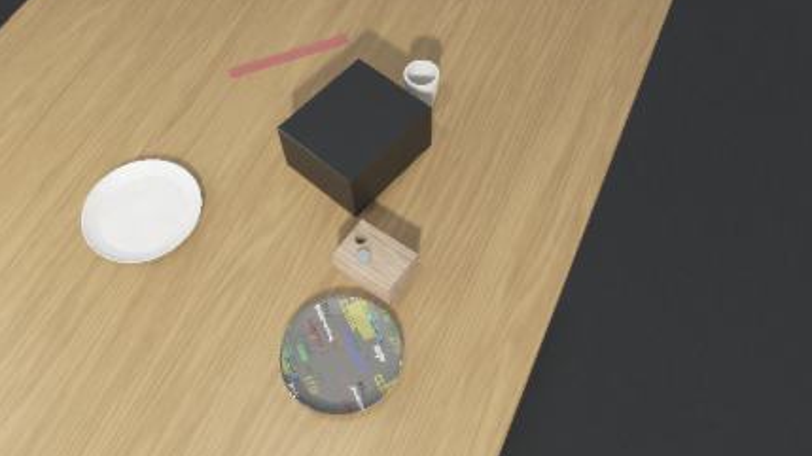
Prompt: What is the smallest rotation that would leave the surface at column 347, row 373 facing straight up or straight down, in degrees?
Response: 0°

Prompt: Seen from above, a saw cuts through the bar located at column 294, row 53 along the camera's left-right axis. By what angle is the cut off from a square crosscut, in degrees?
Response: 71°

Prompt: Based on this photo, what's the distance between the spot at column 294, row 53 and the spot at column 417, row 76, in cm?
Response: 20.2 cm

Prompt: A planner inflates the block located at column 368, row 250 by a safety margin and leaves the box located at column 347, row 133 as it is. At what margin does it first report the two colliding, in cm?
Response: 2.8 cm

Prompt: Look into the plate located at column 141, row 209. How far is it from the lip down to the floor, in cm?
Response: 1.0 cm

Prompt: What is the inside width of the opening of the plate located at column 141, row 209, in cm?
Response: 15.1 cm

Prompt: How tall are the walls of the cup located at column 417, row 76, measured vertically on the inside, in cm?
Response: 6.7 cm

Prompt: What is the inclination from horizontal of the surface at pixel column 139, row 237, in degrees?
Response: 0°

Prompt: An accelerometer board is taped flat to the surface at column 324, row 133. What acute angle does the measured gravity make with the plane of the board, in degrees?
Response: 90°

